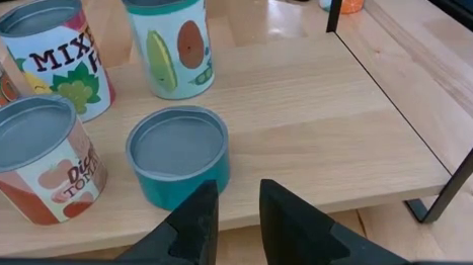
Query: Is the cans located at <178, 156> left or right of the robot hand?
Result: Left, I think.
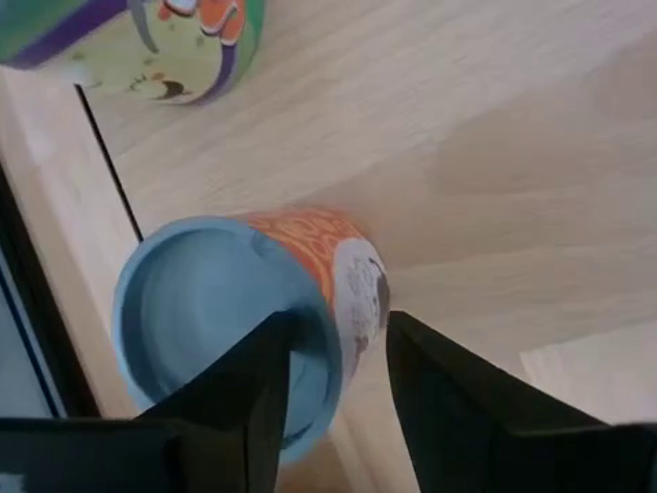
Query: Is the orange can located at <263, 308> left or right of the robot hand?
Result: Left, I think.
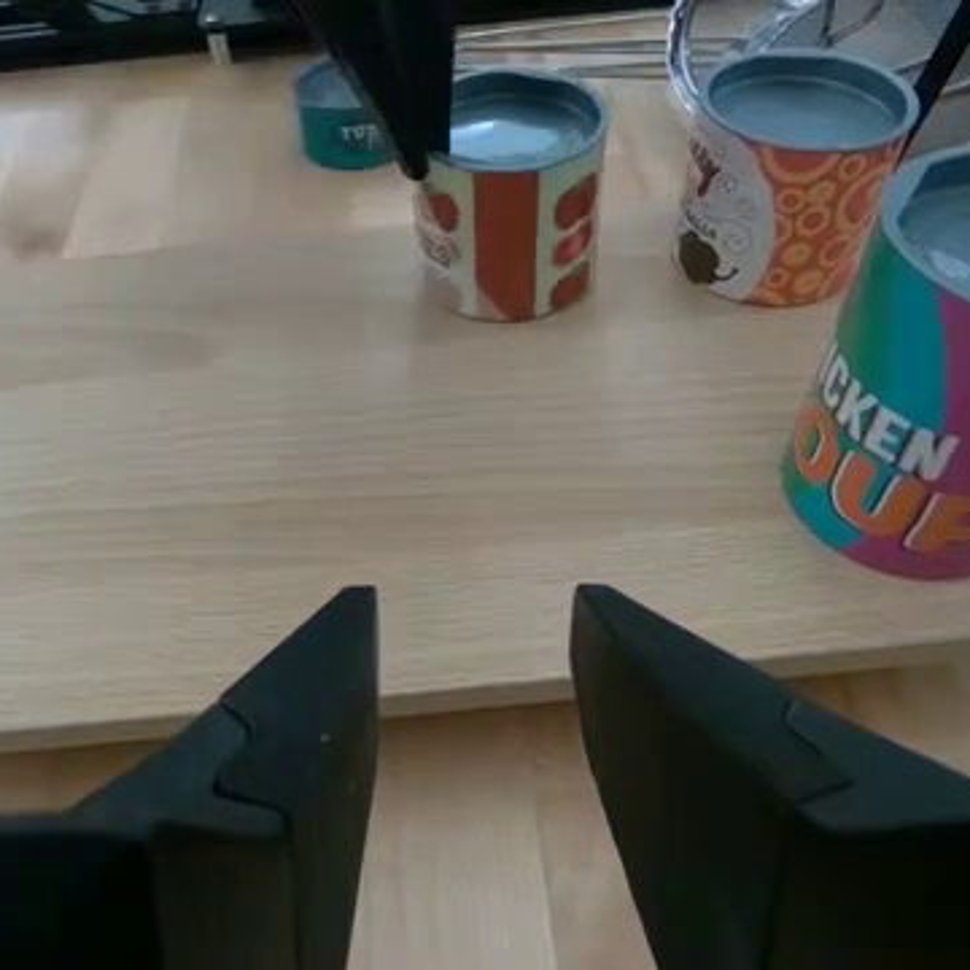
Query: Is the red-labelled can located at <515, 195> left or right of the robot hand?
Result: Right, I think.
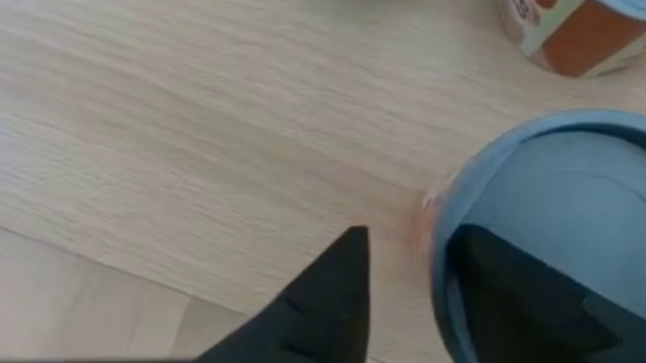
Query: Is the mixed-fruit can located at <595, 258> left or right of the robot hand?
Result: Right, I think.
